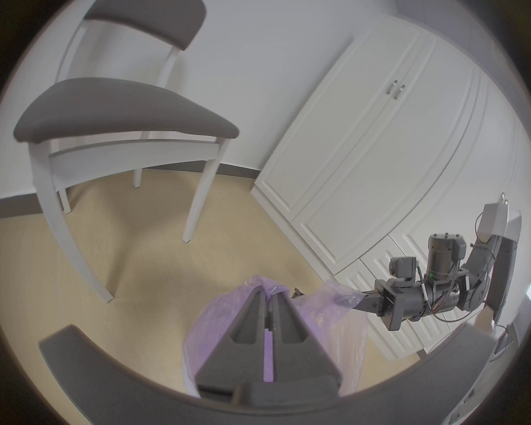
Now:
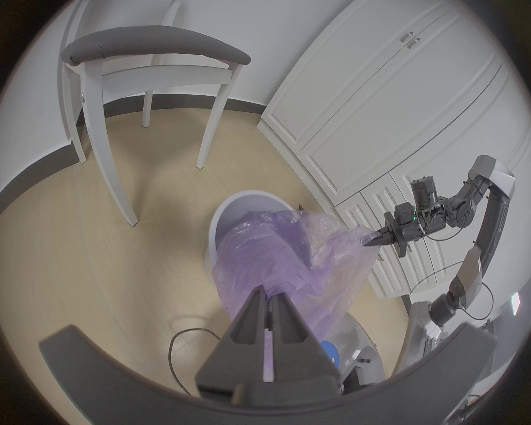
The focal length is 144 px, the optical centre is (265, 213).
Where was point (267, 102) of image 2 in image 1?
[261, 167]
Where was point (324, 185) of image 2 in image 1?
[321, 253]
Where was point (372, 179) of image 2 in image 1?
[371, 244]
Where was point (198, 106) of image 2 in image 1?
[190, 169]
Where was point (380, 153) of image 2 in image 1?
[377, 215]
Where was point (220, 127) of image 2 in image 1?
[213, 193]
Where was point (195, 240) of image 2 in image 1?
[174, 327]
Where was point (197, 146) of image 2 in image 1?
[186, 215]
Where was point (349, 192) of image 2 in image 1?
[348, 259]
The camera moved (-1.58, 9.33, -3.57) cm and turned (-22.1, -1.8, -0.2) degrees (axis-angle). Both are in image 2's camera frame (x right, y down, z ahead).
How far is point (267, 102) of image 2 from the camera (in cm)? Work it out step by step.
In image 1: (261, 167)
Lens distortion: too large to triangulate
Estimated depth: about 105.9 cm
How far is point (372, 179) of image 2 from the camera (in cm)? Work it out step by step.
In image 1: (371, 244)
Lens distortion: too large to triangulate
Estimated depth: about 62.5 cm
